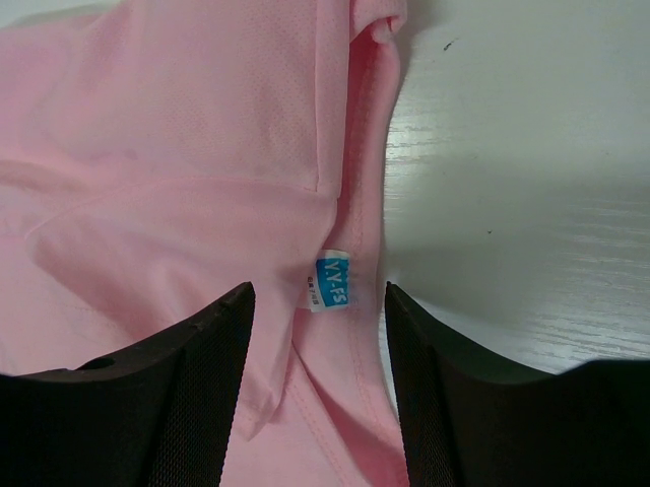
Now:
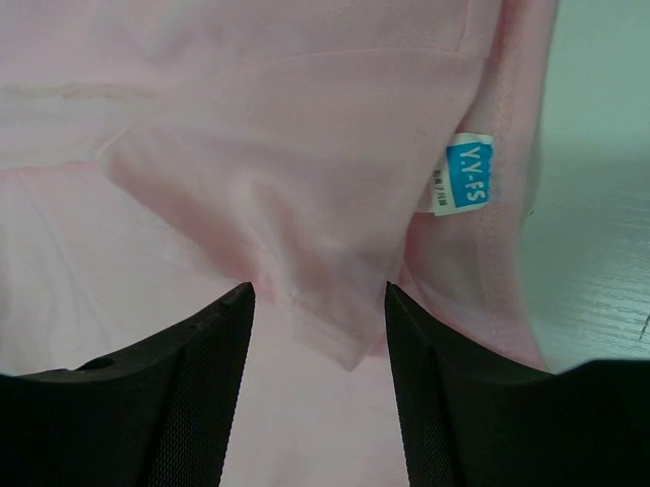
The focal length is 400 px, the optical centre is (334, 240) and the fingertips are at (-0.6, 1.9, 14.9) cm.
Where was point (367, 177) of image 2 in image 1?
[256, 278]
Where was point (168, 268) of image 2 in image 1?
[91, 344]
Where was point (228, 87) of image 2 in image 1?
[143, 191]
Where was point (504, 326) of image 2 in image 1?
[372, 402]
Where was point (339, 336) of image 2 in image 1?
[241, 408]
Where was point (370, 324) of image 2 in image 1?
[265, 398]
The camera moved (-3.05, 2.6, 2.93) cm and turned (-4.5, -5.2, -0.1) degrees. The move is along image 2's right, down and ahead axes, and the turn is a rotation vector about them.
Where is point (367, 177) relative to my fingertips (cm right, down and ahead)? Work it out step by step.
Match in image 1: (256, 278)
Lens distortion: small
Corrected for the turn = (256, 278) rotated by (4.5, 5.2, 0.1) degrees = (293, 246)
Parallax in x = 293 - 367 = -74 px
Pixels from centre = 293 - 334 = -41 px
Depth = (focal length · move right - pixels from centre · move ahead) / parallax = (400 · (-3.05) - (-41) · 2.93) / (-74) = (-1220 - (-120.13)) / (-74) = -1099.87 / (-74) = 14.9 cm
Right of the camera = (x - centre x) · depth / focal length = (367 - 334) · 14.9 / 400 = 1.2 cm
Down from the camera = (y - centre y) · depth / focal length = (177 - 240) · 14.9 / 400 = -2.3 cm
Offset = (right, down, depth) - fingertips = (1.2, -2.3, 14.9) - (-0.6, 1.9, 14.9) = (1.8, -4.2, 0.0) cm
Would the fingertips close on that exact spot? no
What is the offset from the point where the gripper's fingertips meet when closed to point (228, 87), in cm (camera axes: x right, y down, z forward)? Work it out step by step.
Match in image 1: (143, 191)
Lens distortion: small
Corrected for the turn = (143, 191) rotated by (4.5, 5.2, 0.1) degrees = (184, 161)
Parallax in y = 161 - 87 = 74 px
Pixels from centre = 161 - 240 = -79 px
Depth = (focal length · move down - pixels from centre · move ahead) / parallax = (400 · 2.6 - (-79) · 2.93) / 74 = (1040 - (-231.47)) / 74 = 1271.47 / 74 = 17.2 cm
Right of the camera = (x - centre x) · depth / focal length = (228 - 334) · 17.2 / 400 = -4.6 cm
Down from the camera = (y - centre y) · depth / focal length = (87 - 240) · 17.2 / 400 = -6.6 cm
Offset = (right, down, depth) - fingertips = (-4.6, -6.6, 17.2) - (-0.6, 1.9, 14.9) = (-4.0, -8.5, 2.3) cm
Would the fingertips close on that exact spot? no
